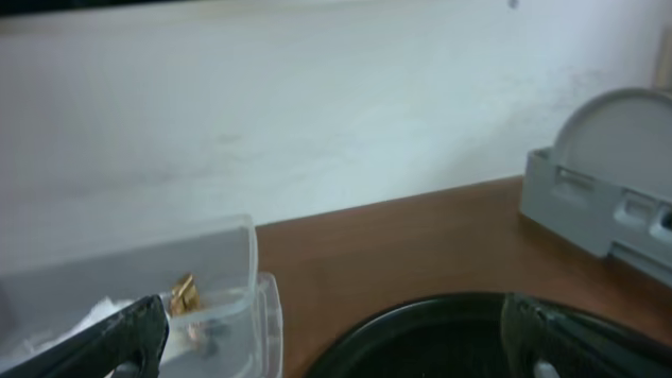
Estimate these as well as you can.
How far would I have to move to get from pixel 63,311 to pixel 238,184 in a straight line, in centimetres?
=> 30.1 cm
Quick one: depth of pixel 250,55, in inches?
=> 21.7 in
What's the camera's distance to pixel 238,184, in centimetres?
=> 61.7 cm
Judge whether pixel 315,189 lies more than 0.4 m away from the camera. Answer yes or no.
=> yes
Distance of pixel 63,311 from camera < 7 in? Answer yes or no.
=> no
